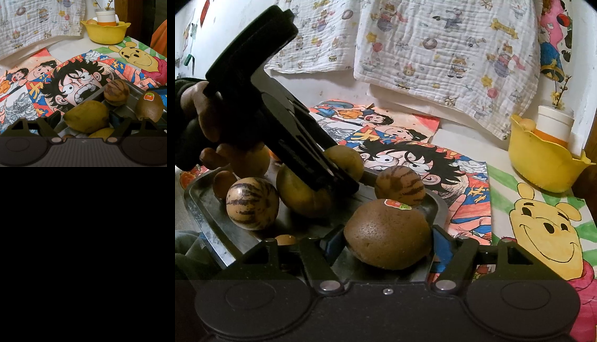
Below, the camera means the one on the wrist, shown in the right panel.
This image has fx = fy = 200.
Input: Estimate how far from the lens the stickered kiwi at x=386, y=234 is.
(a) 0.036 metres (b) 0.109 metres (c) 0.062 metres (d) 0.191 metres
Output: (b) 0.109 metres
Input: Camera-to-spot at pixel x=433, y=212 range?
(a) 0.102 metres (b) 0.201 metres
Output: (b) 0.201 metres
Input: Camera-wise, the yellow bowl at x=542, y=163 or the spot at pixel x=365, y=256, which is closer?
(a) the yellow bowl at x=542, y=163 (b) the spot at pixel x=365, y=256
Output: (b) the spot at pixel x=365, y=256
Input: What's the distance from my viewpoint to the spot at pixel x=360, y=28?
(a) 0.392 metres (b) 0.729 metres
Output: (a) 0.392 metres
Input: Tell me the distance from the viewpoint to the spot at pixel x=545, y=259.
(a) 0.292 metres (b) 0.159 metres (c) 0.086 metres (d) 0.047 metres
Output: (b) 0.159 metres
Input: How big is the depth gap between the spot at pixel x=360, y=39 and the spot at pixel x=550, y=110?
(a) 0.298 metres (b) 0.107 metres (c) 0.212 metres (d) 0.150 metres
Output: (d) 0.150 metres
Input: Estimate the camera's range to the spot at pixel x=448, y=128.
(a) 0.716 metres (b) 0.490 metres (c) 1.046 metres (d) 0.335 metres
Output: (b) 0.490 metres
